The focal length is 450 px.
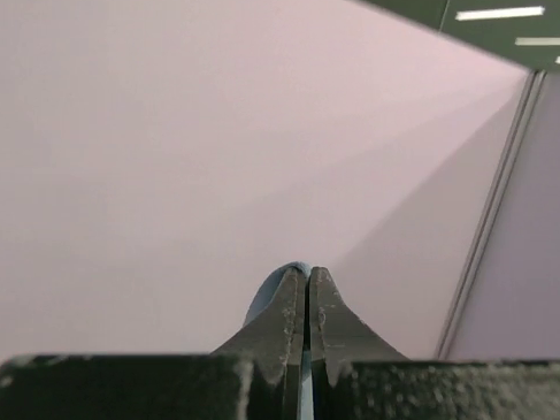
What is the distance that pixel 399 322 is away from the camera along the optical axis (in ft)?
3.599

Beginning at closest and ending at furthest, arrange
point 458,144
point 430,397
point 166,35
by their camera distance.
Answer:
point 430,397
point 166,35
point 458,144

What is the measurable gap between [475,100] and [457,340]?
0.618 m

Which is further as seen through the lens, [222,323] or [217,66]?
[222,323]

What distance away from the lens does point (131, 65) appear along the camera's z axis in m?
0.693

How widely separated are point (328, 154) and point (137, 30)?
0.389 meters

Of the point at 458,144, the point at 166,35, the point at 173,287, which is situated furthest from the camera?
the point at 458,144

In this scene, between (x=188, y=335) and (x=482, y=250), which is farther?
(x=482, y=250)

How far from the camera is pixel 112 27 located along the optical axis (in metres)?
0.669

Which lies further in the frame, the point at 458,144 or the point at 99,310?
the point at 458,144

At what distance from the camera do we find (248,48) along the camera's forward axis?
0.752 m

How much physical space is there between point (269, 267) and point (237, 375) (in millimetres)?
865

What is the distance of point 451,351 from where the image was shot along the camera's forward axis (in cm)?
116.5

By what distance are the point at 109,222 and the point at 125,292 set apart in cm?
13.2

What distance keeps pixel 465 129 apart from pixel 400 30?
0.926 feet

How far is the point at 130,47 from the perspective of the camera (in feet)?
2.249

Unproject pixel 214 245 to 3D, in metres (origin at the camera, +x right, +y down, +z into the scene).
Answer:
(-0.119, 0.066, 0.833)

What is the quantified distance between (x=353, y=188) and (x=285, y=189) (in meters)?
0.152

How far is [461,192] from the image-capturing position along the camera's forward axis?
1043mm

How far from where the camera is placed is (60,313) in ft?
2.505

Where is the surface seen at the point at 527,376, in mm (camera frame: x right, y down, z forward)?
(19, 13, 32)

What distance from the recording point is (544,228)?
3.205 ft

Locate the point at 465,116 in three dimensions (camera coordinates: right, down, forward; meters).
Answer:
(0.413, -0.208, 0.978)
